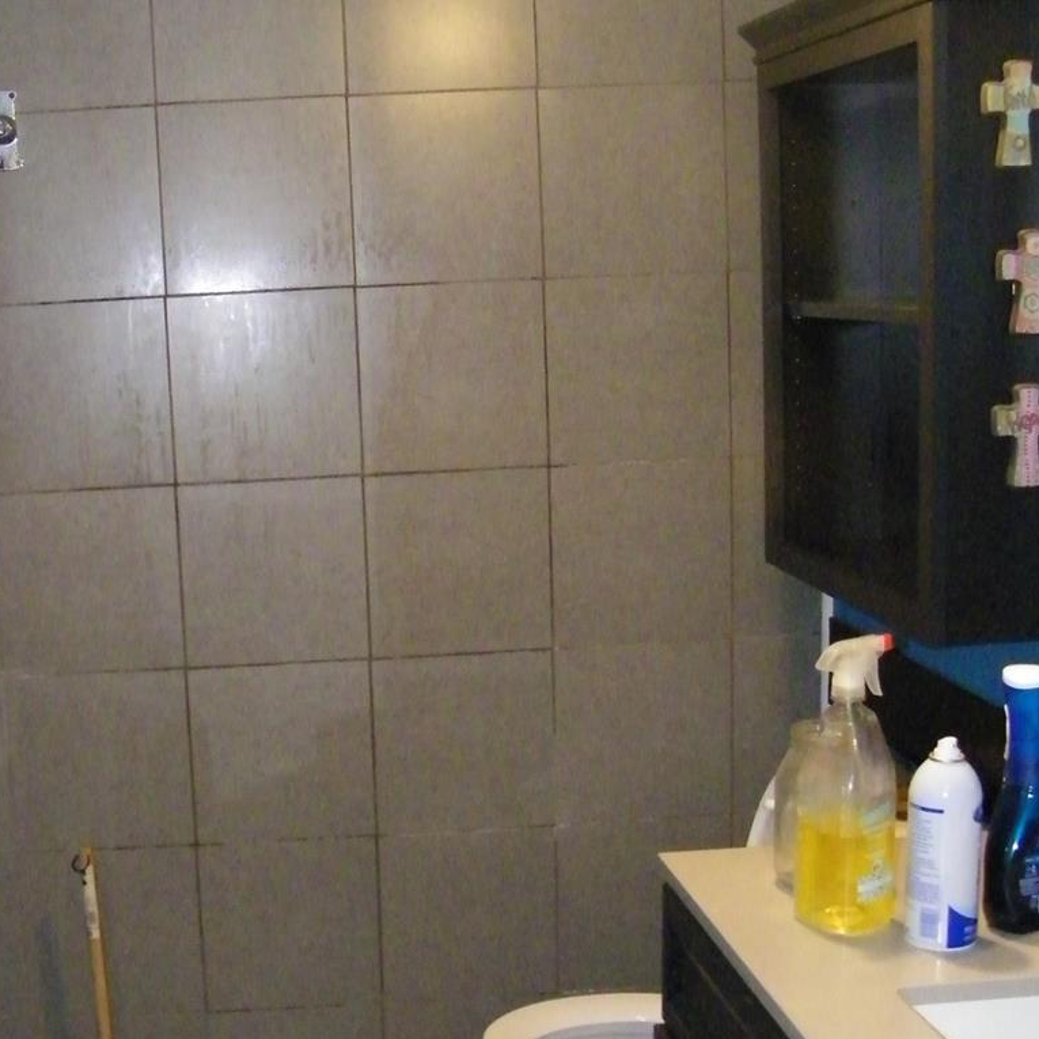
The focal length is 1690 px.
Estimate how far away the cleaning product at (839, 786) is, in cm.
158.7
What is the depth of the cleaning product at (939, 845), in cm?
154.1
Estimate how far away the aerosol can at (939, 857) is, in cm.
154.1
